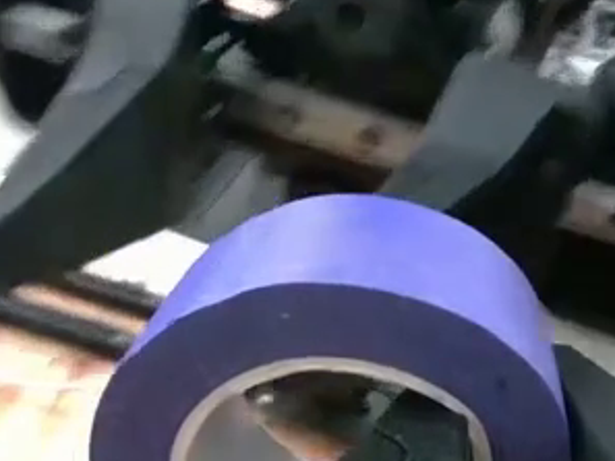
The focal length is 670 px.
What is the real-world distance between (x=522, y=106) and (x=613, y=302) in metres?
0.06

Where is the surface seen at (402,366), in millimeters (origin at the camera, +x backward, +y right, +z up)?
(-73, 11, -15)

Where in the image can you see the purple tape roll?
[346, 381]

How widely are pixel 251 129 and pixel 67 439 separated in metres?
0.41

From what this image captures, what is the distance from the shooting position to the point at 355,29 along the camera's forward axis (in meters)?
0.16

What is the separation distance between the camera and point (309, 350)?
0.07 m

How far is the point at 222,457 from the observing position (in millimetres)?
94

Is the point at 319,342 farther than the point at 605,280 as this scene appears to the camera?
No

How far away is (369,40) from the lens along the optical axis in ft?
0.53

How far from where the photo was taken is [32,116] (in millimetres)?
201

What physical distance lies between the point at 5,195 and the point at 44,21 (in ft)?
0.28

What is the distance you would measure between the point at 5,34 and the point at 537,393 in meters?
0.16

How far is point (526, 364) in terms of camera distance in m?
0.07

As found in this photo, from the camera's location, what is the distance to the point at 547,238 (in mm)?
141

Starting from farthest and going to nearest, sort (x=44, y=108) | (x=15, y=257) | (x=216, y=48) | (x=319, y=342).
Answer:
(x=44, y=108) → (x=216, y=48) → (x=15, y=257) → (x=319, y=342)

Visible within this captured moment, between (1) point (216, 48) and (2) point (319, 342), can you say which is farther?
(1) point (216, 48)

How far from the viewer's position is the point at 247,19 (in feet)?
0.55

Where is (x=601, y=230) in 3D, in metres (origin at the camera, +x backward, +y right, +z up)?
(-0.146, 0.068, 0.000)
